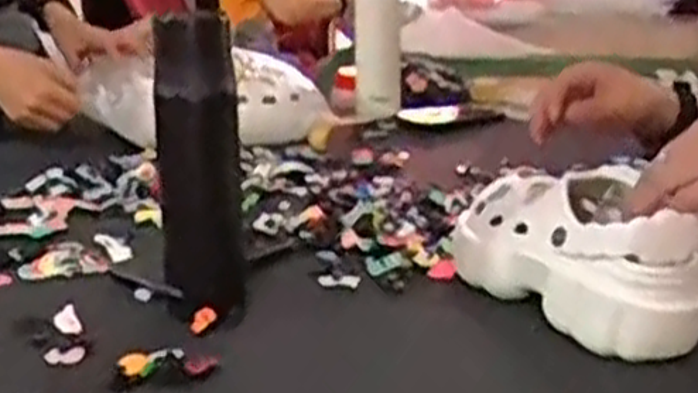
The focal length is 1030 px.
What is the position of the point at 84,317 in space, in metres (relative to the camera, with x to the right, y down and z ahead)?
(-0.211, 0.096, 0.817)

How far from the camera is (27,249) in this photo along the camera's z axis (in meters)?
0.971

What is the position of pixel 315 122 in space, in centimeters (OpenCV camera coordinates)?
(-4.7, -10.4, 144.2)

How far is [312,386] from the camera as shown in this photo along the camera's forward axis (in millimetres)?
711

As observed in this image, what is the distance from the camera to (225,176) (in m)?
0.846

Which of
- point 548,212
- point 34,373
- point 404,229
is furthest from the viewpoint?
point 404,229

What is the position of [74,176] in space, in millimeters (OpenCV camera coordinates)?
(-326, -24, 1218)

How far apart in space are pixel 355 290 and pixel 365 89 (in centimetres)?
77.1

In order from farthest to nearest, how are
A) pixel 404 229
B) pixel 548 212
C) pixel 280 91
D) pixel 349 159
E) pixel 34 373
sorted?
pixel 280 91
pixel 349 159
pixel 404 229
pixel 548 212
pixel 34 373

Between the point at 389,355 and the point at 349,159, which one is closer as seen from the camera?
the point at 389,355

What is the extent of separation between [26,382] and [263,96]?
30.59 inches

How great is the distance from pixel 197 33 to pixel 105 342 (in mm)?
245

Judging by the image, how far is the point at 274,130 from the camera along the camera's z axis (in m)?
1.440

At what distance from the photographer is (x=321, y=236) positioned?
1.018 meters

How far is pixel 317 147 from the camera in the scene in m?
1.393

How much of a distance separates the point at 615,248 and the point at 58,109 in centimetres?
83.1

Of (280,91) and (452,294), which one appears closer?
(452,294)

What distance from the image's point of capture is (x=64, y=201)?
1.147 metres

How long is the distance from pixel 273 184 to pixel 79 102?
0.349 meters

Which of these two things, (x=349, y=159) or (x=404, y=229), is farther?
(x=349, y=159)

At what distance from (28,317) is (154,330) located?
0.352ft

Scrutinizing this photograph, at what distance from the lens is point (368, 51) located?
1586 mm

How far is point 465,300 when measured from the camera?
2.816 feet
